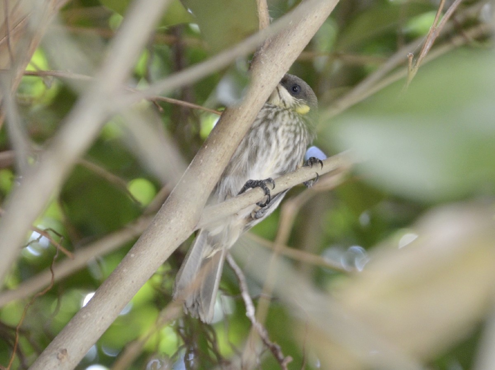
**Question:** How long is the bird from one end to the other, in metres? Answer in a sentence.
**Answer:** It's about 0.155m long.

